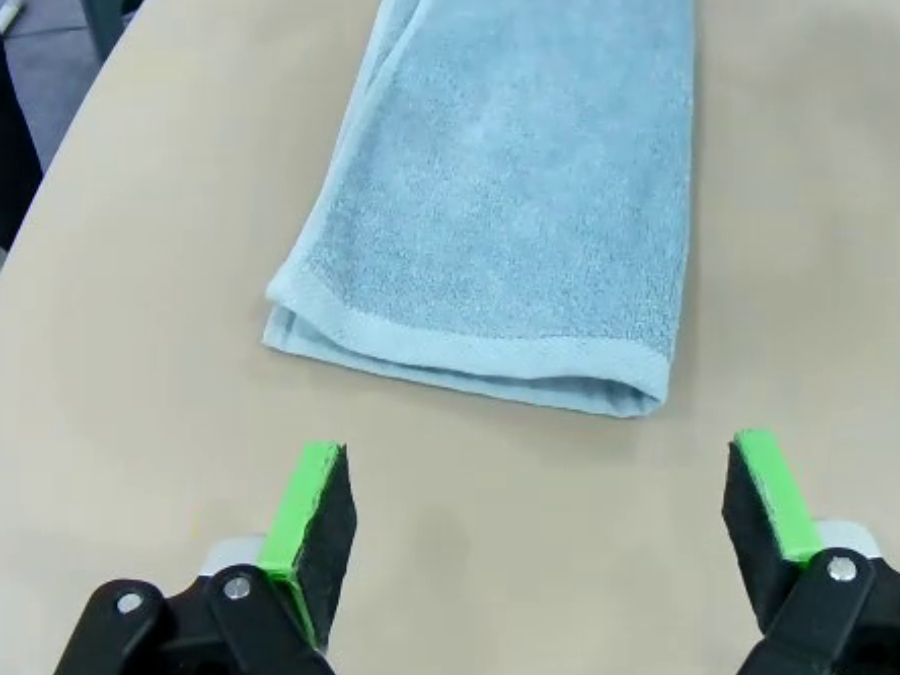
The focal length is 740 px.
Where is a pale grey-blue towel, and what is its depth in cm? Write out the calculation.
Pixel: (501, 146)
Edges: (349, 107), (691, 164)
Span in pixels = sqrt((691 - 349)**2 + (164 - 107)**2) = 347 px
True span ~ 17.4 cm
Distance = focal length * true span / span in pixels = 740 * 17.4 / 347 = 37.1 cm
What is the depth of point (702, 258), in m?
0.33
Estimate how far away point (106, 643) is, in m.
0.08
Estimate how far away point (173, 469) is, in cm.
25.8
